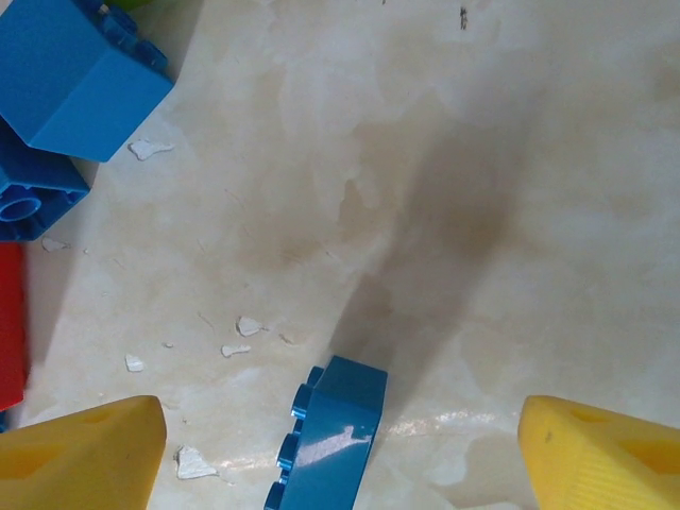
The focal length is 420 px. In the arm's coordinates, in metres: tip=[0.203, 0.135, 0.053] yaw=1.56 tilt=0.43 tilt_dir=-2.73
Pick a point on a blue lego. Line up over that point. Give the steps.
Blue lego: at (324, 452)
Spot straight below the gripper: (357, 381)
Gap right in the image ≈ -0.008 m
Gap up in the image ≈ -0.017 m
Image right, in the arm's axes = (cos(yaw), sin(yaw)) = (cos(1.56), sin(1.56)) = (0.011, 1.000)
Image up, in the arm's axes = (-sin(yaw), cos(yaw)) = (-1.000, 0.011)
Move = gap right × image right + gap up × image up = -0.008 × (0.011, 1.000) + (-0.017) × (-1.000, 0.011) = (0.017, -0.008) m
Goal = tip + move = (0.203, 0.135) + (0.017, -0.008) = (0.220, 0.127) m
Distance to move = √(0.017² + (-0.008)²) = 0.019 m
Lined up before the move (within 0.02 m)? 0.019 < 0.02, so yes
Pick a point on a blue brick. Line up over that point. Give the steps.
Blue brick: at (40, 183)
Spot straight below the gripper: (357, 381)
Gap right in the image ≈ -0.101 m
Gap up in the image ≈ 0.057 m
Image right, in the arm's axes = (cos(yaw), sin(yaw)) = (cos(1.56), sin(1.56)) = (0.011, 1.000)
Image up, in the arm's axes = (-sin(yaw), cos(yaw)) = (-1.000, 0.011)
Move = gap right × image right + gap up × image up = -0.101 × (0.011, 1.000) + 0.057 × (-1.000, 0.011) = (-0.058, -0.100) m
Goal = tip + move = (0.203, 0.135) + (-0.058, -0.100) = (0.145, 0.035) m
Distance to move = √((-0.058)² + (-0.100)²) = 0.116 m
Lined up before the move (within 0.02 m)? 0.116 ≥ 0.02, so no
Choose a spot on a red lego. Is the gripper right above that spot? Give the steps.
Red lego: at (13, 324)
Spot straight below the gripper: (357, 381)
Gap right in the image ≈ -0.132 m
Gap up in the image ≈ 0.008 m
Image right, in the arm's axes = (cos(yaw), sin(yaw)) = (cos(1.56), sin(1.56)) = (0.011, 1.000)
Image up, in the arm's axes = (-sin(yaw), cos(yaw)) = (-1.000, 0.011)
Move = gap right × image right + gap up × image up = -0.132 × (0.011, 1.000) + 0.008 × (-1.000, 0.011) = (-0.009, -0.132) m
Goal = tip + move = (0.203, 0.135) + (-0.009, -0.132) = (0.194, 0.003) m
Distance to move = √((-0.009)² + (-0.132)²) = 0.132 m
Lined up (within 0.02 m)? 0.132 ≥ 0.02, so no
